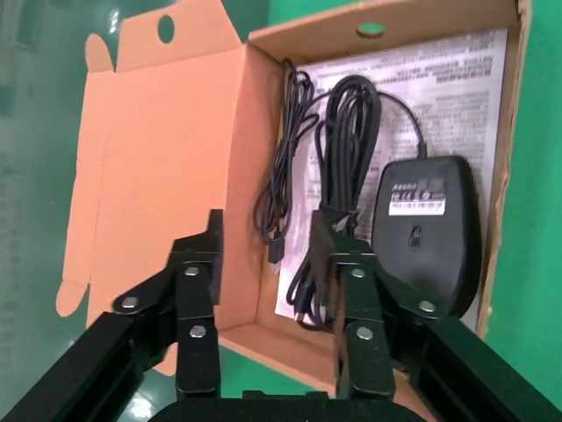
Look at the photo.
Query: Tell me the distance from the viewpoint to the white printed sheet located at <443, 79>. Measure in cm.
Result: 23.8 cm
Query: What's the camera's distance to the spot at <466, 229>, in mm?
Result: 208 mm
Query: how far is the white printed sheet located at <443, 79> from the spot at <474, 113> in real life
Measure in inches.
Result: 1.1 in
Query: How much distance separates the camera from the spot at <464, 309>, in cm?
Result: 21.4 cm
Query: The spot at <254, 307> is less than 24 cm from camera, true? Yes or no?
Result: No
